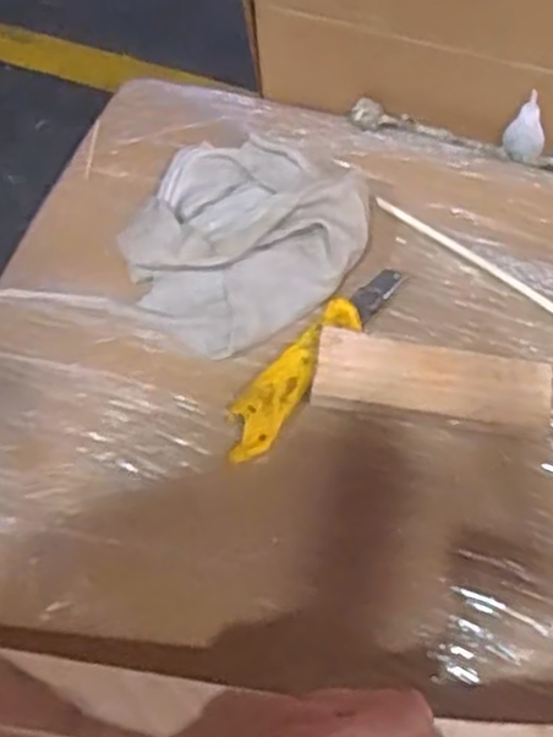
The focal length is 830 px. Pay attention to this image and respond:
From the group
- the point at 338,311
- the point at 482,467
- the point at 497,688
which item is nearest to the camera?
the point at 497,688

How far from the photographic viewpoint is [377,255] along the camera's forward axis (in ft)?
2.126

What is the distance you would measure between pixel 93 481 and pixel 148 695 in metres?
0.157

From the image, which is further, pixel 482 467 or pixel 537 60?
pixel 537 60

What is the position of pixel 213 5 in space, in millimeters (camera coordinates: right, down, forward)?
(-167, -965, 2179)

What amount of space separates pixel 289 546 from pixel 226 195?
0.266 metres

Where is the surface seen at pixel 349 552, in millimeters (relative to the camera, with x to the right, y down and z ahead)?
(49, 115, 551)

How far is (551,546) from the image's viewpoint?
0.535 m

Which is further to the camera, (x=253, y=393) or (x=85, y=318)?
(x=85, y=318)

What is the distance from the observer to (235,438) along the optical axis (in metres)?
0.601

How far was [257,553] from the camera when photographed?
1.838 feet

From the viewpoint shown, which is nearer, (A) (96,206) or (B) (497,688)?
(B) (497,688)

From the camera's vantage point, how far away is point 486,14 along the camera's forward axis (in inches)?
23.91

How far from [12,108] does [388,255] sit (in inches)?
61.72

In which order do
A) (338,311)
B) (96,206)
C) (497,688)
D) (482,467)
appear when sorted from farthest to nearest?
1. (96,206)
2. (338,311)
3. (482,467)
4. (497,688)

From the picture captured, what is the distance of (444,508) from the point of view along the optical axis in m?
0.552

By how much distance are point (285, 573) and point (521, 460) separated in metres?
0.170

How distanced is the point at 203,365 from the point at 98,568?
0.490 ft

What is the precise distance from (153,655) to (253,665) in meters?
0.060

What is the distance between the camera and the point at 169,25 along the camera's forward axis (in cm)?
220.0

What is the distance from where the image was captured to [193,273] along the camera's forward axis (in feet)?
2.093

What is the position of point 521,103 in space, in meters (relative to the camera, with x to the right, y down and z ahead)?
(0.203, -0.221, 0.654)

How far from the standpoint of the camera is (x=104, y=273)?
669 millimetres
